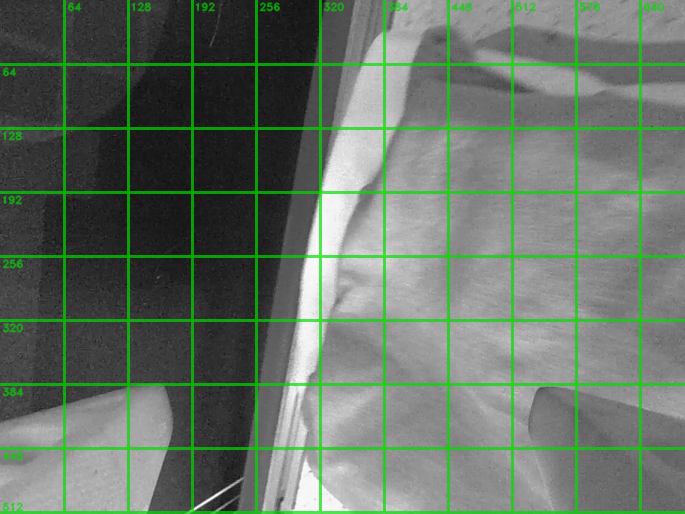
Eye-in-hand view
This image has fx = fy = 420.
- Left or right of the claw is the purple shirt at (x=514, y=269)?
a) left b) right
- b) right
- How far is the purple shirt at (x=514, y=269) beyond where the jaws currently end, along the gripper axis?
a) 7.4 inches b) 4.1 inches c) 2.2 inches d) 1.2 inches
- c) 2.2 inches
